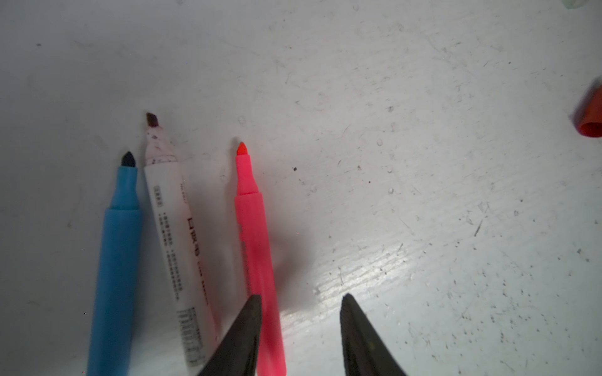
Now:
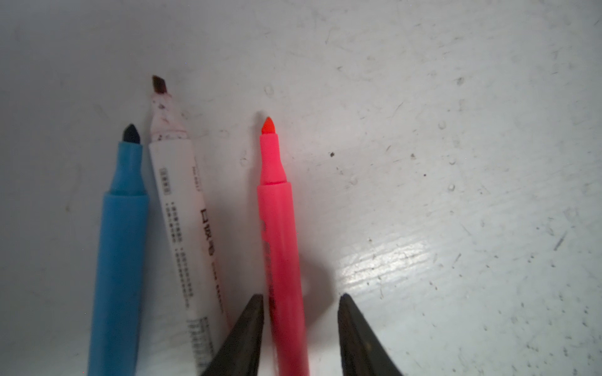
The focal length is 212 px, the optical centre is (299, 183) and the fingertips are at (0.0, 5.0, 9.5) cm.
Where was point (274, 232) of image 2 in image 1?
[249, 233]
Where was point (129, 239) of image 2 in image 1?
[126, 246]
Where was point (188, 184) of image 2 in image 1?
[177, 198]
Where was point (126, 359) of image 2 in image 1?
[121, 358]
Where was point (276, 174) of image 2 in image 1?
[249, 187]
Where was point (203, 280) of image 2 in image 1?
[190, 276]
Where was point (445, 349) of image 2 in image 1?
[397, 324]
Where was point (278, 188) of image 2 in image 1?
[252, 198]
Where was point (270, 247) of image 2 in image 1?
[246, 246]
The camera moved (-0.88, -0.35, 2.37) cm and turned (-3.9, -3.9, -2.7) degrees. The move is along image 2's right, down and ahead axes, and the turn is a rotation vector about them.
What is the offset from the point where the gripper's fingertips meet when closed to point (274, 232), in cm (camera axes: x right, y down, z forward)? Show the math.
Match in image 1: (249, 233)
Lens distortion: small
Corrected for the turn = (249, 233) rotated by (3.9, 3.9, 2.7) degrees = (263, 215)
Disparity in y = 215 - 232 = -17 px
Pixels from centre = 215 - 183 = 32 px
Depth = (focal length · move down - pixels from centre · move ahead) / disparity = (212 · (-0.35) - 32 · 2.37) / (-17) = (-74.2 - 75.84) / (-17) = -150.04 / (-17) = 8.8 cm
Right of the camera = (x - centre x) · depth / focal length = (274 - 299) · 8.8 / 212 = -1.0 cm
Down from the camera = (y - centre y) · depth / focal length = (232 - 183) · 8.8 / 212 = 2.0 cm
Offset = (right, down, depth) - fingertips = (-1.0, 2.0, 8.8) - (0.0, 5.0, 9.5) = (-1.0, -3.0, -0.7) cm
Between the fingers? no
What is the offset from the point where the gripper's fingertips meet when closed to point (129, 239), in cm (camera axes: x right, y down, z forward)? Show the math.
Match in image 1: (126, 246)
Lens distortion: small
Corrected for the turn = (126, 246) rotated by (3.9, 3.9, 2.7) degrees = (149, 221)
Disparity in x = 149 - 129 = 20 px
Pixels from centre = 149 - 299 = -150 px
Depth = (focal length · move right - pixels from centre · move ahead) / disparity = (212 · (-0.88) - (-150) · 2.37) / 20 = (-186.56 - (-355.5)) / 20 = 168.94 / 20 = 8.4 cm
Right of the camera = (x - centre x) · depth / focal length = (129 - 299) · 8.4 / 212 = -6.7 cm
Down from the camera = (y - centre y) · depth / focal length = (239 - 183) · 8.4 / 212 = 2.2 cm
Offset = (right, down, depth) - fingertips = (-6.7, 2.2, 8.4) - (0.0, 5.0, 9.5) = (-6.7, -2.8, -1.1) cm
Between the fingers? no
